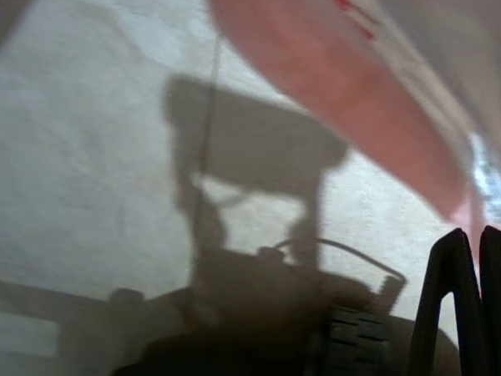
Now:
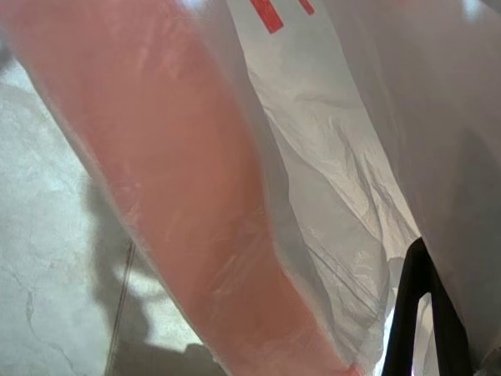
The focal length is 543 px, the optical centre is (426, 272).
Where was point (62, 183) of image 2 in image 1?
[141, 96]
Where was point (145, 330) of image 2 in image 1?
[221, 235]
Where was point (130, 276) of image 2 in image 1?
[205, 182]
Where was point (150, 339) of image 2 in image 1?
[226, 244]
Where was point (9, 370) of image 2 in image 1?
[109, 280]
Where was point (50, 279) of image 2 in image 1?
[137, 190]
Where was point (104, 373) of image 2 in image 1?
[189, 280]
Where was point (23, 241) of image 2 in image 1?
[112, 154]
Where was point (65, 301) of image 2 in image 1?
[151, 211]
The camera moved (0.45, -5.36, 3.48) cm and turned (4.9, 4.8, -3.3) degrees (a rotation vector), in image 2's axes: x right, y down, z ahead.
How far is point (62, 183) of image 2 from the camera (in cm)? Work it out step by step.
Match in image 1: (141, 96)
Lens distortion: small
With the camera's turn undone = (141, 96) rotated by (-4.9, -4.8, 3.3) degrees = (98, 121)
Disparity in y = 121 - 183 = -62 px
Pixels from centre = 121 - 272 = -151 px
Depth = (focal length · move down - pixels from centre · move ahead) / disparity = (543 · (-5.36) - (-151) · 3.48) / (-62) = (-2910.48 - (-525.48)) / (-62) = -2385 / (-62) = 38.5 cm
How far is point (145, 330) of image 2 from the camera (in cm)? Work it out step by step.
Match in image 1: (221, 235)
Lens distortion: small
With the camera's turn undone = (221, 235) rotated by (-4.9, -4.8, 3.3) degrees = (169, 268)
Disparity in y = 268 - 330 = -62 px
Pixels from centre = 268 - 272 = -4 px
Depth = (focal length · move down - pixels from centre · move ahead) / disparity = (543 · (-5.36) - (-4) · 3.48) / (-62) = (-2910.48 - (-13.92)) / (-62) = -2896.56 / (-62) = 46.7 cm
